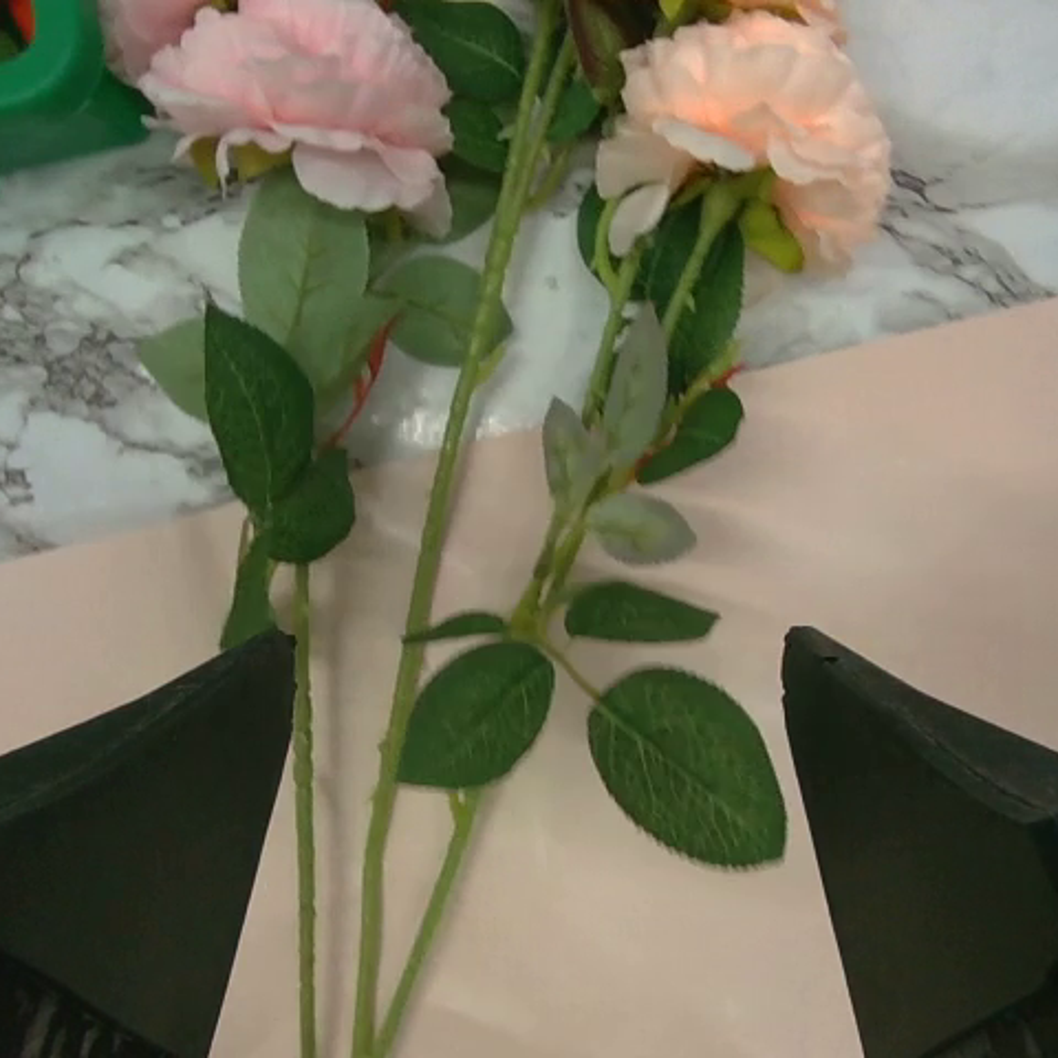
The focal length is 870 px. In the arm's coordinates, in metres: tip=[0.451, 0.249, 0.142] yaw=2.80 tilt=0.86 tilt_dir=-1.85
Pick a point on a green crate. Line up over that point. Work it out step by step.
Green crate: pixel (38, 109)
Where the gripper would land: (575, 597)
Error right in the image ≈ -0.127 m
Error up in the image ≈ 0.126 m
Image right, in the arm's axes = (cos(yaw), sin(yaw)) = (cos(2.80), sin(2.80)) = (-0.942, 0.335)
Image up, in the arm's axes = (-sin(yaw), cos(yaw)) = (-0.335, -0.942)
Move = error right × image right + error up × image up = -0.127 × (-0.942, 0.335) + 0.126 × (-0.335, -0.942) = (0.077, -0.161) m
Goal = tip + move = (0.451, 0.249) + (0.077, -0.161) = (0.528, 0.088) m
Distance to move = √(0.077² + (-0.161)²) = 0.178 m
Lined up already (within 0.02 m)? 0.178 ≥ 0.02, so no
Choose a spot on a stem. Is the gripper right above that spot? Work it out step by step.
Stem: pixel (303, 832)
Where the gripper would land: (575, 597)
Error right in the image ≈ -0.086 m
Error up in the image ≈ -0.073 m
Image right, in the arm's axes = (cos(yaw), sin(yaw)) = (cos(2.80), sin(2.80)) = (-0.942, 0.335)
Image up, in the arm's axes = (-sin(yaw), cos(yaw)) = (-0.335, -0.942)
Move = error right × image right + error up × image up = -0.086 × (-0.942, 0.335) + (-0.073) × (-0.335, -0.942) = (0.105, 0.040) m
Goal = tip + move = (0.451, 0.249) + (0.105, 0.040) = (0.556, 0.289) m
Distance to move = √(0.105² + 0.040²) = 0.112 m
Lined up (within 0.02 m)? 0.112 ≥ 0.02, so no
